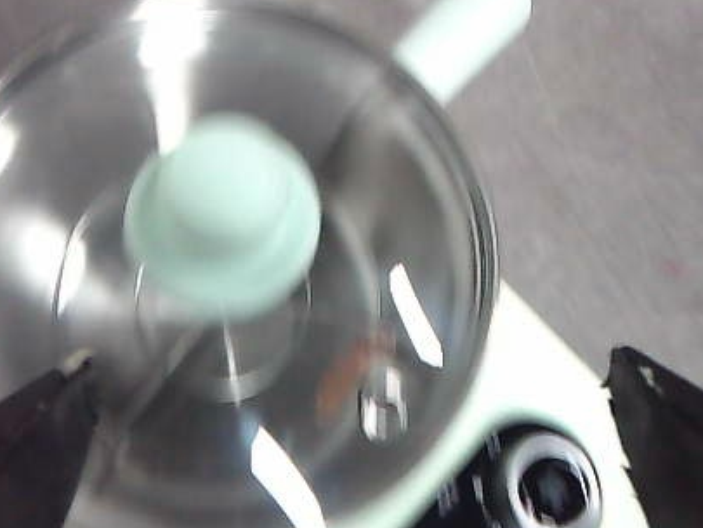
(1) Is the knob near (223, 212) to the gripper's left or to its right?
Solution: The answer is left.
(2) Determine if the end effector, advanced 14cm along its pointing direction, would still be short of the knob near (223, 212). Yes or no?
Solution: No.
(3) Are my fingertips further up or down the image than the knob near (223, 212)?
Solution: In the image, the fingertips appear further down.
